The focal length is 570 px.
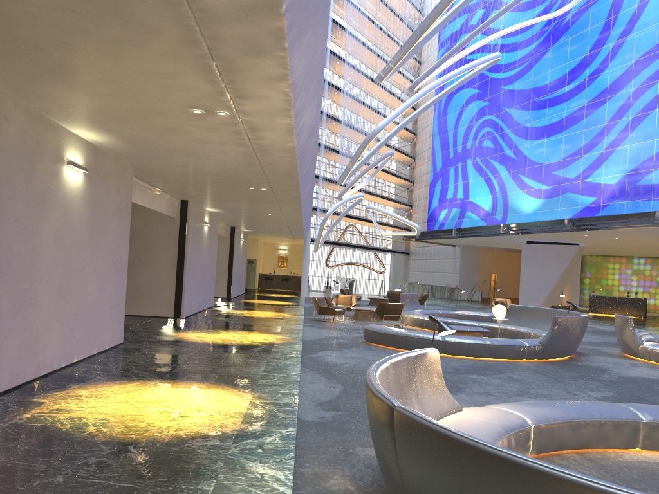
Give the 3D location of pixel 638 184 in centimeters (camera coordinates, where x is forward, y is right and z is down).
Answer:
(2516, 1361, -360)

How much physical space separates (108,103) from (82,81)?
0.80 meters

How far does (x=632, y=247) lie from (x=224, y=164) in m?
29.5

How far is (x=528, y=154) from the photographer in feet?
106

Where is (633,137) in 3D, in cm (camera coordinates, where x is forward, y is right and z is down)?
(2554, 1362, -579)

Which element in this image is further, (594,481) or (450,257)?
(450,257)

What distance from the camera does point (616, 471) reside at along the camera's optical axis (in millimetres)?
5192

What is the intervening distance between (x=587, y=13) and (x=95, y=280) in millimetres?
28587

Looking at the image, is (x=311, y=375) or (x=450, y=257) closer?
(x=311, y=375)

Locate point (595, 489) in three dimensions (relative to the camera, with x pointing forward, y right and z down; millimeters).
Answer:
(2015, 940, 789)

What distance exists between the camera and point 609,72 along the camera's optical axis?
2705 cm

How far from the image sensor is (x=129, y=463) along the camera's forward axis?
469 centimetres

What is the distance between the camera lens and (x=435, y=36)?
2261 inches

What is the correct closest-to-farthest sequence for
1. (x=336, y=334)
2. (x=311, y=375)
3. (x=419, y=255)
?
(x=311, y=375) → (x=336, y=334) → (x=419, y=255)

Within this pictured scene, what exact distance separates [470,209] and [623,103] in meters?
12.6

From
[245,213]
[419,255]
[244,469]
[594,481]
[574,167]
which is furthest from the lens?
[419,255]

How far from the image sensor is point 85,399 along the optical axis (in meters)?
6.69

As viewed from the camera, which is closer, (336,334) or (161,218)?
(336,334)

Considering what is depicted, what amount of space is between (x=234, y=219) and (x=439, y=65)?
10085 millimetres

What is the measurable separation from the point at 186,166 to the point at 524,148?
26.4 metres

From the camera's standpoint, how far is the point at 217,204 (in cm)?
1752

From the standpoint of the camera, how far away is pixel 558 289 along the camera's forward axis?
34.1 meters

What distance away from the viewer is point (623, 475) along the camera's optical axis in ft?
16.7
